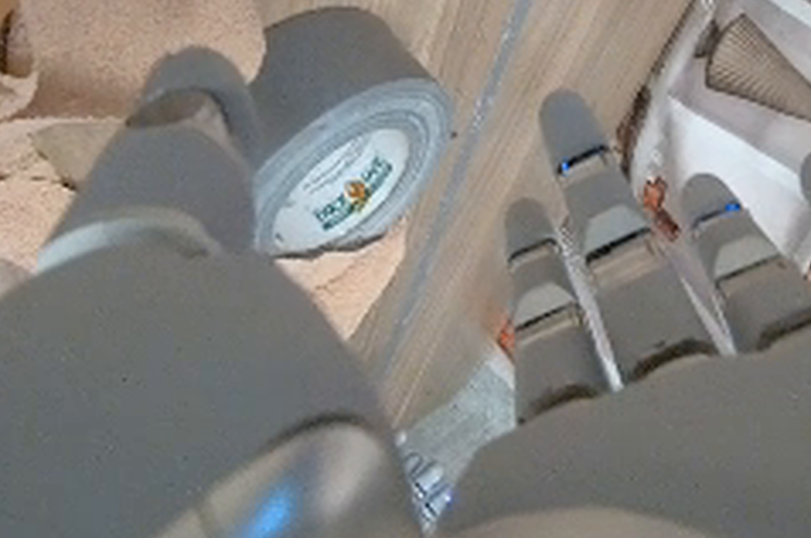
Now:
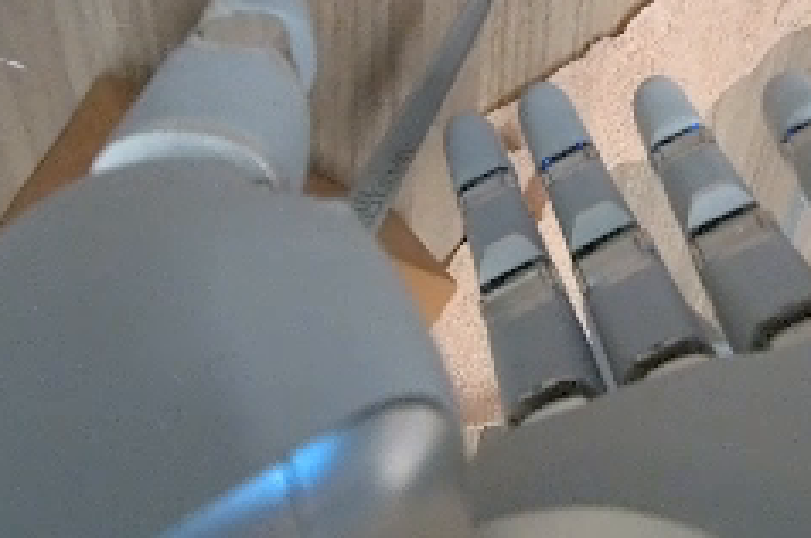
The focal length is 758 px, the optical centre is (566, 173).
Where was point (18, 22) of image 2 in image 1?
out of view
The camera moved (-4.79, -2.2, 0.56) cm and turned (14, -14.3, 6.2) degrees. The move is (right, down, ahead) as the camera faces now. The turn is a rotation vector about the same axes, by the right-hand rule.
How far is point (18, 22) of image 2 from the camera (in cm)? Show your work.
Match in image 1: out of view, so can't triangulate
Depth ≈ 15.5 cm
